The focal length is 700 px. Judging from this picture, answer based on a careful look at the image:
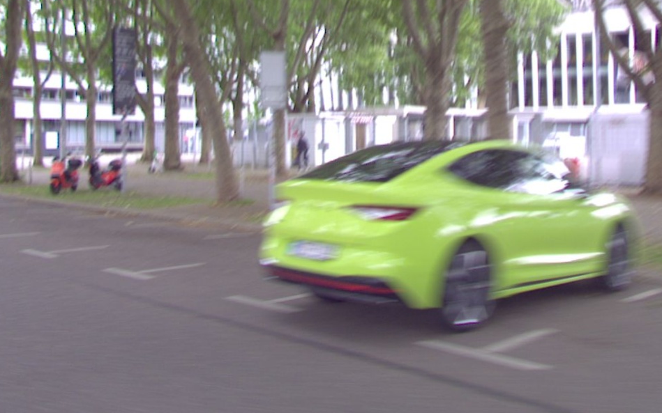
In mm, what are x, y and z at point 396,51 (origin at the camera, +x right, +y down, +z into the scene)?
(4979, -11513, 52084)

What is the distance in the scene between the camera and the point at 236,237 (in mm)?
13019

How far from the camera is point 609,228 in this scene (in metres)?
7.25

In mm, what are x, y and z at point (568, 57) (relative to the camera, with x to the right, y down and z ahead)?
(25660, -15602, 72560)

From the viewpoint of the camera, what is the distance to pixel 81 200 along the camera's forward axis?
21.4m

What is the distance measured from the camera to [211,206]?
684 inches

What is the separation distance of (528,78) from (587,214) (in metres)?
69.8

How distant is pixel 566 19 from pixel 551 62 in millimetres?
12474

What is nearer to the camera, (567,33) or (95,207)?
(95,207)

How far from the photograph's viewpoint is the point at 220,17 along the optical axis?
28.4m

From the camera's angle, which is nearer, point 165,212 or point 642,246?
point 642,246

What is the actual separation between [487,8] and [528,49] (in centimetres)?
5177

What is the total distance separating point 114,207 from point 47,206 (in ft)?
7.55

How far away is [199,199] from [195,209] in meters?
3.48

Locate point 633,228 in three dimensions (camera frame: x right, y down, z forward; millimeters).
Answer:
(3424, 239, 7739)

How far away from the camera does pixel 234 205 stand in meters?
16.9

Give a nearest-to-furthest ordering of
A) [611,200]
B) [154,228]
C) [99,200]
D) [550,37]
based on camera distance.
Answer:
1. [611,200]
2. [154,228]
3. [99,200]
4. [550,37]

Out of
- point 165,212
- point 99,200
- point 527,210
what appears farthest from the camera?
point 99,200

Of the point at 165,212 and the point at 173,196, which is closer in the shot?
the point at 165,212

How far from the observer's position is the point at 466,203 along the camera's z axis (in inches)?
225

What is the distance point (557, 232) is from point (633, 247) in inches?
69.5

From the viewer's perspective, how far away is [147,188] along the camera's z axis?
2578 centimetres

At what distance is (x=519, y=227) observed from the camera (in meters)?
6.13
